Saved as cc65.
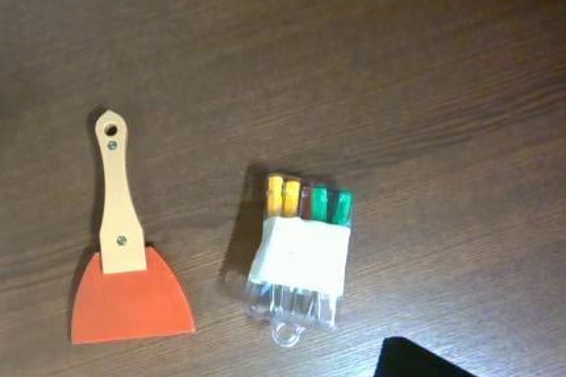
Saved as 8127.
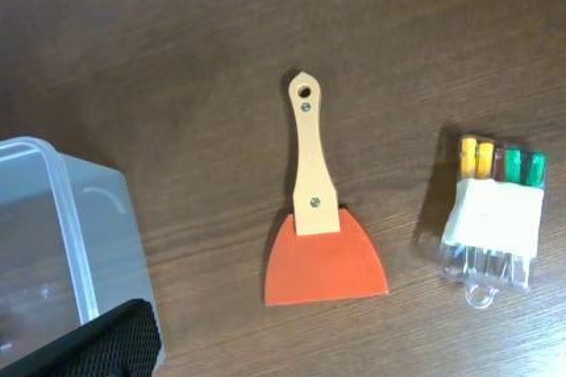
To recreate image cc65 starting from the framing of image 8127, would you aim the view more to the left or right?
right
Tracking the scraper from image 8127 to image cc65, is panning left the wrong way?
no
